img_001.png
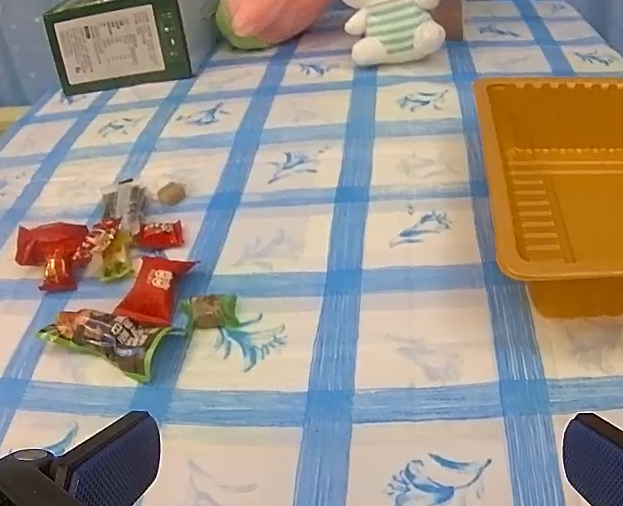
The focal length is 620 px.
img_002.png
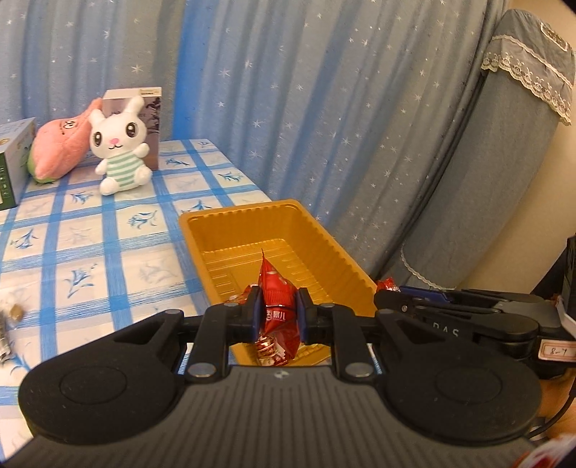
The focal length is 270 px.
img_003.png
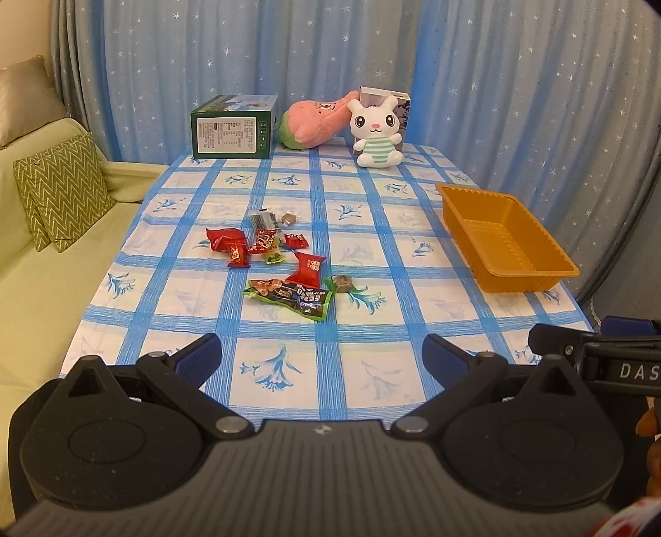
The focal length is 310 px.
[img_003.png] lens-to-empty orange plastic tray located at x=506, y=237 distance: 0.58 meters
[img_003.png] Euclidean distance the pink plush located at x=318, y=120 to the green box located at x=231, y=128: 0.23 meters
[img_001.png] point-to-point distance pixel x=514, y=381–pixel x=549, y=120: 0.29 meters
